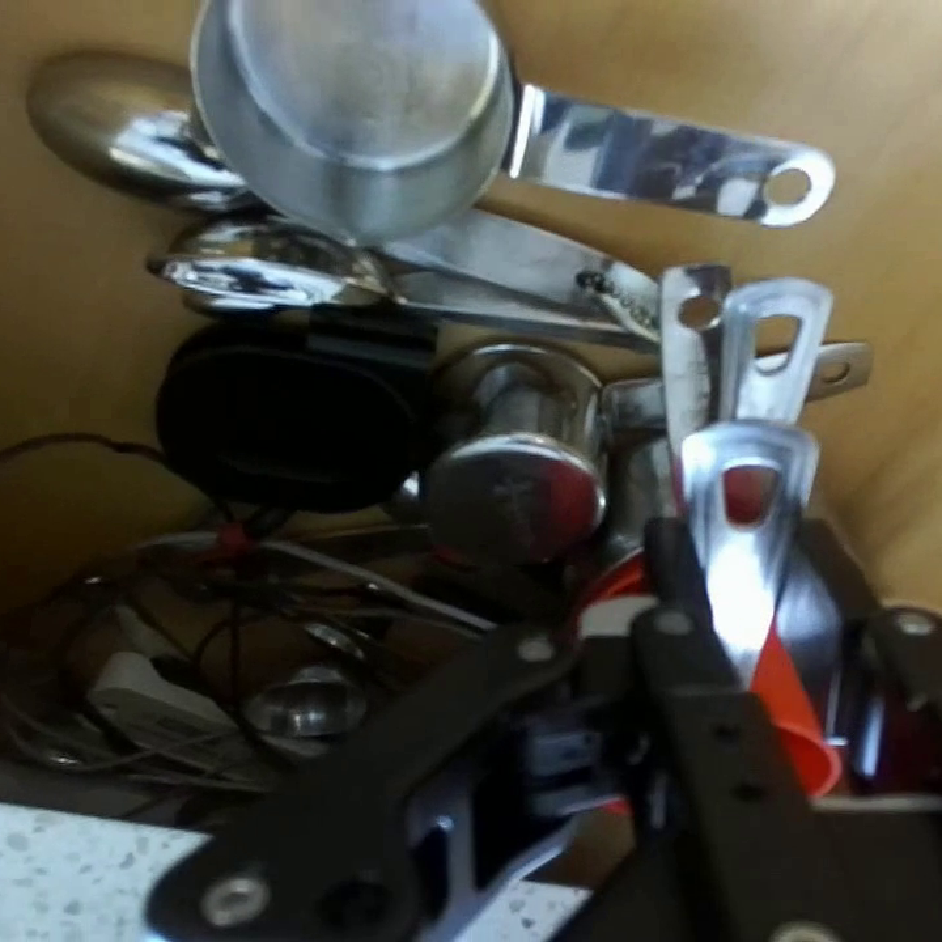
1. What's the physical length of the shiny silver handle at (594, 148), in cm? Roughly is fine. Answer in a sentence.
Tip to tip, the shiny silver handle at (594, 148) measures about 6 centimeters.
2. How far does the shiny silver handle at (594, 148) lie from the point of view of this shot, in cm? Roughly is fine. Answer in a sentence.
The image puts the shiny silver handle at (594, 148) at a depth of 18 centimeters.
